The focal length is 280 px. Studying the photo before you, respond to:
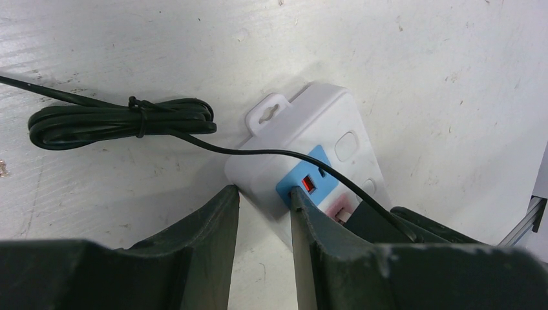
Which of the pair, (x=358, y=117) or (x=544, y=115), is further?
(x=544, y=115)

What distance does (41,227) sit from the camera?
11.7 cm

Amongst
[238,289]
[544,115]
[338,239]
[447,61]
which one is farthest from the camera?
[544,115]

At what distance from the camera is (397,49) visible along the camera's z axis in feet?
0.666

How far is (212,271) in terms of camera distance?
0.086 meters

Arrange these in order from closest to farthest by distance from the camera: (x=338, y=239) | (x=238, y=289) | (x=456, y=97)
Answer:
(x=338, y=239), (x=238, y=289), (x=456, y=97)

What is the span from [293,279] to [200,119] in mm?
156

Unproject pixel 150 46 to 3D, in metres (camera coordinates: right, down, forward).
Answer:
(-0.052, -0.048, 0.118)

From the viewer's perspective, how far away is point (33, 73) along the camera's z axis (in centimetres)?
10.1

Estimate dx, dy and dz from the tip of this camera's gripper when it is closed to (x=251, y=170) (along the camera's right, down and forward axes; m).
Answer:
(-0.005, -0.011, -0.014)

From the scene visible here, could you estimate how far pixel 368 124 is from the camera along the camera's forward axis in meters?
0.211

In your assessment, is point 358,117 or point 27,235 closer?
point 27,235

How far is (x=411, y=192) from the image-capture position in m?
0.280

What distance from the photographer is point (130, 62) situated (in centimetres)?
11.6

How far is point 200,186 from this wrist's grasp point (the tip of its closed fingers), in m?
0.034

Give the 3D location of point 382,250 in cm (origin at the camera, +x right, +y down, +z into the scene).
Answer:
(1.3, 1.1, 3.3)

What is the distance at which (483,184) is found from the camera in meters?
0.382

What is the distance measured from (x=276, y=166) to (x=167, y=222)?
66 mm

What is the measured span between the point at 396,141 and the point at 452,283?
226 mm

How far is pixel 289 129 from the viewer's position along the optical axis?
0.143 m

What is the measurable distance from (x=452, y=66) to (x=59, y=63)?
0.286m

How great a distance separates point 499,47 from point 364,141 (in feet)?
0.790

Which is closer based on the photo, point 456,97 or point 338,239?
point 338,239

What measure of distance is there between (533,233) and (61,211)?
870 millimetres

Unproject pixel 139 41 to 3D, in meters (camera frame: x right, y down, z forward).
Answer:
(-0.056, -0.049, 0.116)

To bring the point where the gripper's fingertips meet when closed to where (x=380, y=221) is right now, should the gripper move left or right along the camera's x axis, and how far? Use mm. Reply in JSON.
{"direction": "right", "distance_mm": 63}

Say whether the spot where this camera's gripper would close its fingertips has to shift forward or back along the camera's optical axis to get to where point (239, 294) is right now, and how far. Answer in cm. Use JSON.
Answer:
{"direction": "forward", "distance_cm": 4.4}
